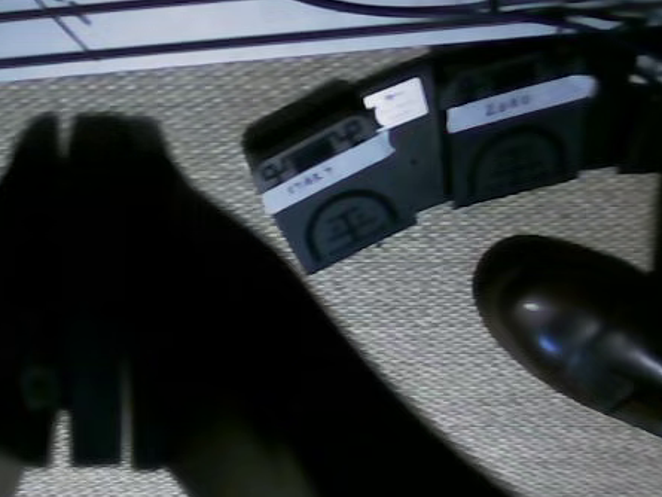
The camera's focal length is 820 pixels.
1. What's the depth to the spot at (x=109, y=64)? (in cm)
52.1 centimeters
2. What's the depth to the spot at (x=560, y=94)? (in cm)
65.2 centimeters
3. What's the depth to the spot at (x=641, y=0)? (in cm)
58.5 centimeters
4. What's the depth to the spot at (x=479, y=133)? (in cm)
65.3 centimeters
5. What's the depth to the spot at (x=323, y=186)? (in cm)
65.6 centimeters
